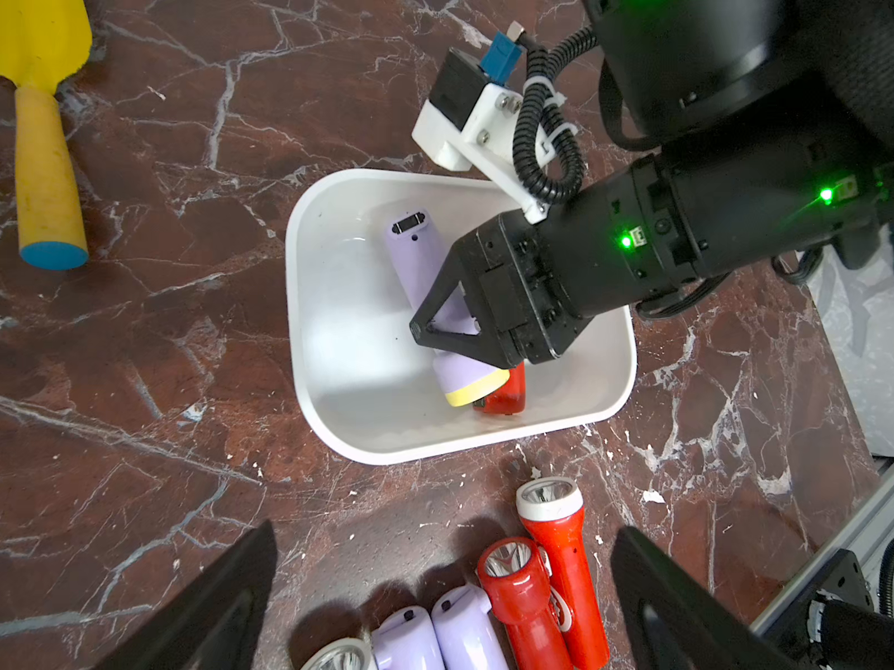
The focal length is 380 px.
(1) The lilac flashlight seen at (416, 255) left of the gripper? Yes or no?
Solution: yes
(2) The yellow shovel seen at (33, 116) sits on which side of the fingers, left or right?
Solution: Left for the yellow shovel seen at (33, 116).
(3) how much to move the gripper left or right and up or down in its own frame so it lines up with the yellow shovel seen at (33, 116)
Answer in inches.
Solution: The gripper should go 9.0in left and 3.7in up.
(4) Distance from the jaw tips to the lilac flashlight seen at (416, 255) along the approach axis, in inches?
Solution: 6.6in or so.
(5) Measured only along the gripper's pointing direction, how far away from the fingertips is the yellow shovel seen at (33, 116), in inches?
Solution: The yellow shovel seen at (33, 116): 6.9in.
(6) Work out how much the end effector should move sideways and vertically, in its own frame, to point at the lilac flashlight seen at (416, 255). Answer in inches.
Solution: Move the gripper 0.7in left and 0.9in up.
